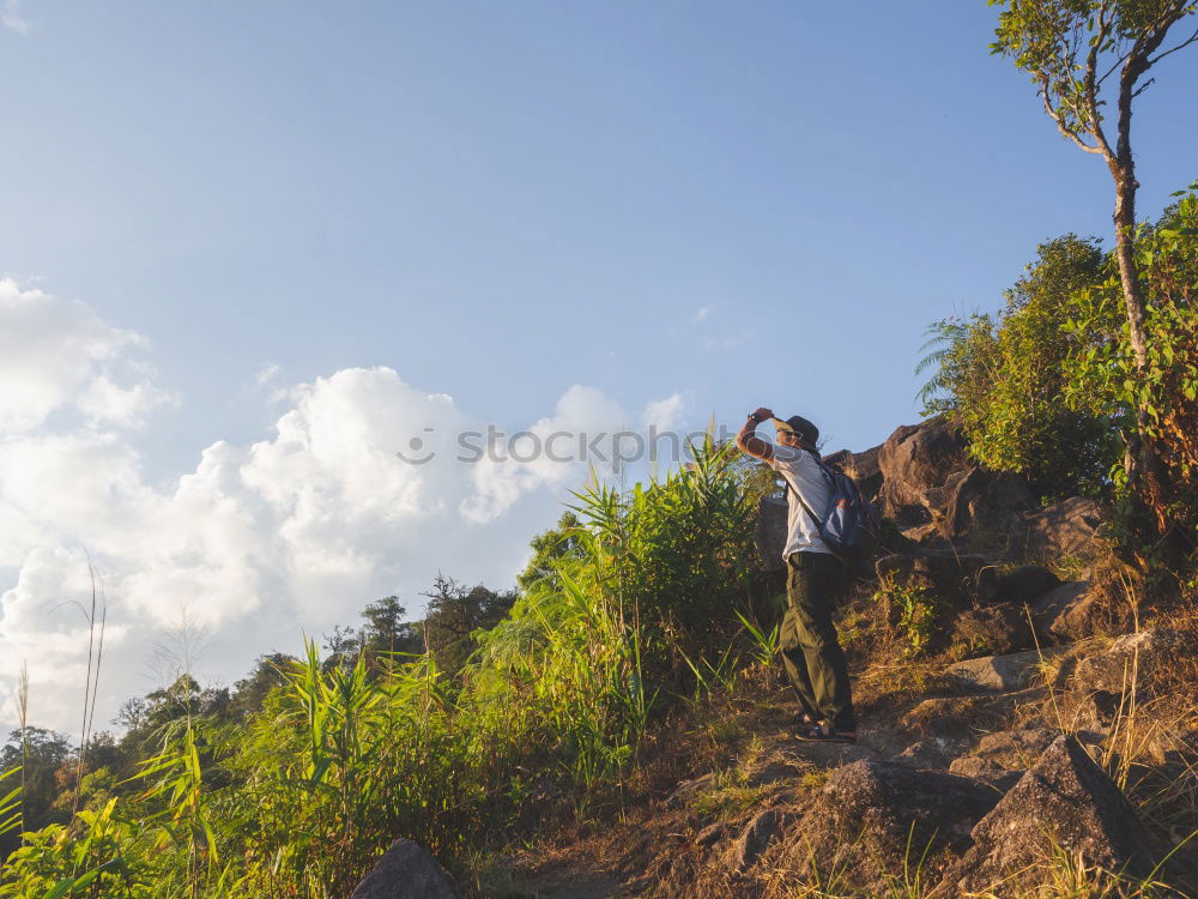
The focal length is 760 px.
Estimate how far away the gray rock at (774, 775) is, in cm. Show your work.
Edge pixels: (745, 781), (799, 768)
True span: about 32.1 cm
Span in pixels = sqrt((799 - 745)^2 + (781 - 768)^2) = 56 px
Distance from the camera = focal length * true span / span in pixels = 760 * 32.1 / 56 = 435.6 cm
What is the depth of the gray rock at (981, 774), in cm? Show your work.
Edge pixels: (951, 761), (1016, 782)
True span: about 34.6 cm
Span in pixels = sqrt((1016 - 951)^2 + (782 - 761)^2) = 68 px
Distance from the camera = focal length * true span / span in pixels = 760 * 34.6 / 68 = 386.7 cm
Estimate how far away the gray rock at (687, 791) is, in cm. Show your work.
Edge pixels: (665, 803), (716, 774)
True span: about 34.7 cm
Span in pixels = sqrt((716 - 665)^2 + (803 - 774)^2) = 59 px
Distance from the camera = focal length * true span / span in pixels = 760 * 34.7 / 59 = 447.0 cm
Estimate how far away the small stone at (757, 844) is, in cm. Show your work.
Edge pixels: (780, 810), (732, 867)
True span: about 35.1 cm
Span in pixels = sqrt((780 - 732)^2 + (867 - 810)^2) = 75 px
Distance from the camera = focal length * true span / span in pixels = 760 * 35.1 / 75 = 355.7 cm
